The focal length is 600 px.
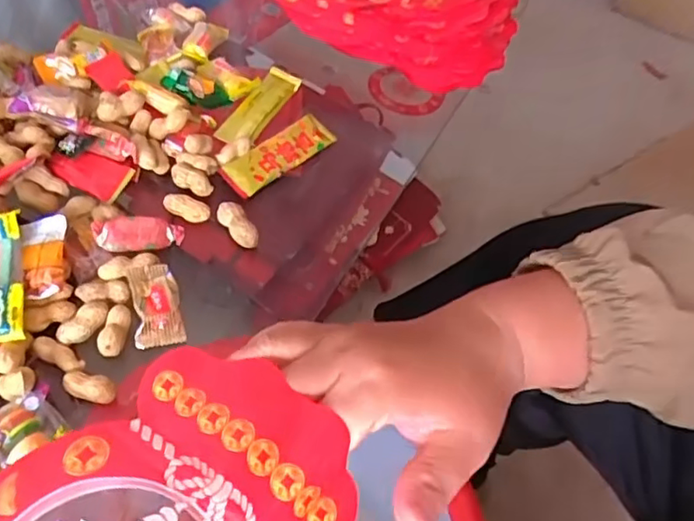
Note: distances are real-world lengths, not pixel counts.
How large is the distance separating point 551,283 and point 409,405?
0.422 feet

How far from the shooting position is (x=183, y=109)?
463mm

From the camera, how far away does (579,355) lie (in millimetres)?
340

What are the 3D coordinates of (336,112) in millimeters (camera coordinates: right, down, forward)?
(-20, -247, 1002)

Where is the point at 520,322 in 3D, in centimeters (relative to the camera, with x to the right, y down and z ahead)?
(9.0, 3.2, 33.9)

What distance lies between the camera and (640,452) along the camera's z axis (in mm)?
433

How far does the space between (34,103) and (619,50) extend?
1.311 m

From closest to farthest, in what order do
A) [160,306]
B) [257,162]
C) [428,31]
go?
[160,306]
[257,162]
[428,31]

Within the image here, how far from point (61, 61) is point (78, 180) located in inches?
4.88

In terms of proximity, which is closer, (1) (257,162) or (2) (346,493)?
(2) (346,493)

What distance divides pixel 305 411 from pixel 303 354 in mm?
30

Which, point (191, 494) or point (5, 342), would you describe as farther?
point (5, 342)

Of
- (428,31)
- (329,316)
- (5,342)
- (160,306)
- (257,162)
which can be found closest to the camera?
(5,342)

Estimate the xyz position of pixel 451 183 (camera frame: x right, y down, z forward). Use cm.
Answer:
(18.2, -14.0, 112.4)

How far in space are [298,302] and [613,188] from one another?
720 millimetres

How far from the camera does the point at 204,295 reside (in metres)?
0.904

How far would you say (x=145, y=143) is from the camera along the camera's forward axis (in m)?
0.443

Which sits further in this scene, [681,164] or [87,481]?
[681,164]

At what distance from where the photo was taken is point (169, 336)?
376mm

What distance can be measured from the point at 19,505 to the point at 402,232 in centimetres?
83.7

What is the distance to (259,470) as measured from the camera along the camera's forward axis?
0.258m

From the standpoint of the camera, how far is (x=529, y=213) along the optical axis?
3.967 ft

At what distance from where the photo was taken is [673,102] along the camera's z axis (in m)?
1.357
